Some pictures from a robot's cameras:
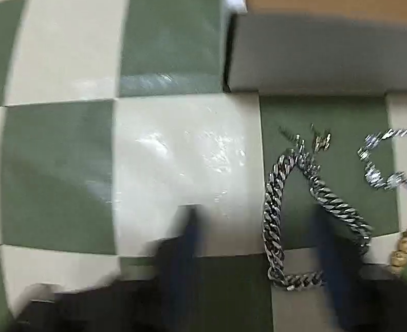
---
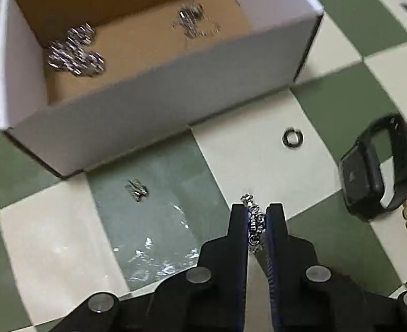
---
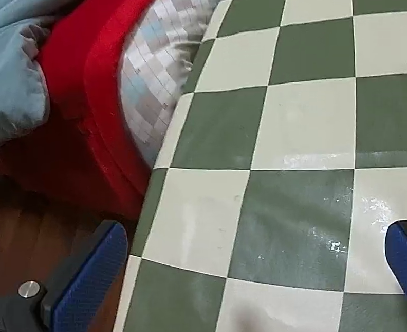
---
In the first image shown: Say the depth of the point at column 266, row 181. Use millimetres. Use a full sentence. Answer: Measured from the camera, the point at column 266, row 181 is 149 millimetres away.
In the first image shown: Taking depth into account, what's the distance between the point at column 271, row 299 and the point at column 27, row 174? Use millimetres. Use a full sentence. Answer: The Euclidean distance from the point at column 271, row 299 to the point at column 27, row 174 measures 140 millimetres.
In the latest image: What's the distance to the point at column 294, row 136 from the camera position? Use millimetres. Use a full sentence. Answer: The camera's distance to the point at column 294, row 136 comes out to 217 millimetres.
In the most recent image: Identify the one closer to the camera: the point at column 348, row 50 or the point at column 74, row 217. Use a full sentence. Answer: Depth-wise, of the point at column 348, row 50 and the point at column 74, row 217, the nearer is the point at column 348, row 50.
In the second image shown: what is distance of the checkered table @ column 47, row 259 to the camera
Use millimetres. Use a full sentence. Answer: The depth of the checkered table @ column 47, row 259 is 173 millimetres.
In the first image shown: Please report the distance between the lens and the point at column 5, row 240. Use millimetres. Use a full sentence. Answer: The point at column 5, row 240 appears at a camera distance of 149 millimetres.
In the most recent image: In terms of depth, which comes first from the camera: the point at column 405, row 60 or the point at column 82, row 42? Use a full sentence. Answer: Of the point at column 405, row 60 and the point at column 82, row 42, the one in front from the camera's view is the point at column 405, row 60.
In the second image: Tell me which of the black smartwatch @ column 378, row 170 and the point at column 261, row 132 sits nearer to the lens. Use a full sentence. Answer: For the black smartwatch @ column 378, row 170 versus the point at column 261, row 132, closer to the camera is the black smartwatch @ column 378, row 170.
